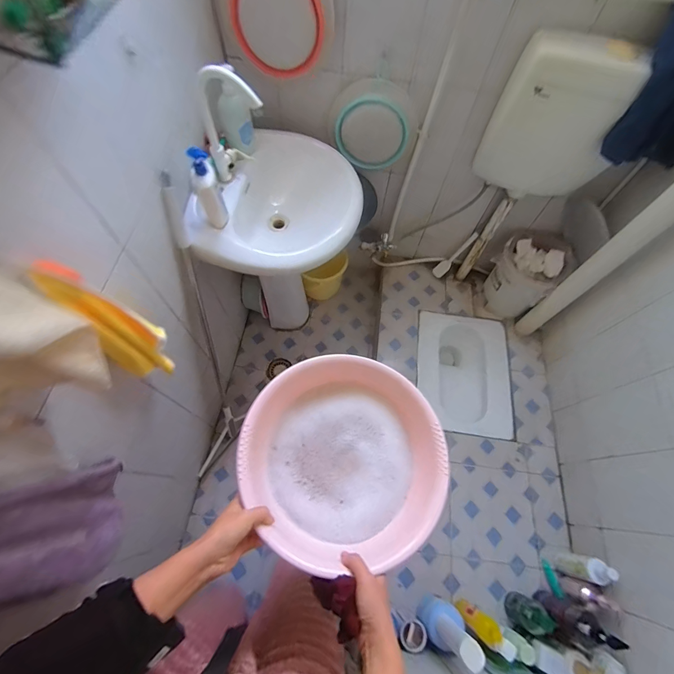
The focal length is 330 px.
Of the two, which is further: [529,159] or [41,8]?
[529,159]

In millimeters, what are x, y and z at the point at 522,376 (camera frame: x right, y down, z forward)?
(738, 158, 1335)

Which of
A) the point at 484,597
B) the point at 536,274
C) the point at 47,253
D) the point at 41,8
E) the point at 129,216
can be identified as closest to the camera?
the point at 41,8

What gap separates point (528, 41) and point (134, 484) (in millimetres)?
1481

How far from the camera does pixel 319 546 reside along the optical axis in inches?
22.67

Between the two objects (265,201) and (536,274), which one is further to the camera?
(536,274)

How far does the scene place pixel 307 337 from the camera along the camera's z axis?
150.6cm

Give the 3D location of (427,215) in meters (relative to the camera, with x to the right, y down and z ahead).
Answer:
(0.350, -0.470, 1.294)

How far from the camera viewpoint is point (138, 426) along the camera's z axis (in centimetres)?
80.7

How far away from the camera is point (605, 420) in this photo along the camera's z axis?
3.362 ft

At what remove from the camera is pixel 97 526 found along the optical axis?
0.547 meters

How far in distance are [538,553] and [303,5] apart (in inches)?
66.23

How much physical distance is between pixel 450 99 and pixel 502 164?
257mm

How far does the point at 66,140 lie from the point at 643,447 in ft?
4.641

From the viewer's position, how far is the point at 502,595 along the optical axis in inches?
39.87

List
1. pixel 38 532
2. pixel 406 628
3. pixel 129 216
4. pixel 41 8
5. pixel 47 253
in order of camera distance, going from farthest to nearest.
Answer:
1. pixel 406 628
2. pixel 129 216
3. pixel 47 253
4. pixel 38 532
5. pixel 41 8

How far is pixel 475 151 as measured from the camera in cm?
106.4

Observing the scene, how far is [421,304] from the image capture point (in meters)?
1.444

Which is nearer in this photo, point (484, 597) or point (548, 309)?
point (484, 597)

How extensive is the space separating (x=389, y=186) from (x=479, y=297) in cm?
62.1

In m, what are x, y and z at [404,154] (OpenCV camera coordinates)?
(0.224, -0.601, 1.104)

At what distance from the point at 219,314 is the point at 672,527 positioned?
1423 millimetres

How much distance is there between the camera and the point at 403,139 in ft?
3.507
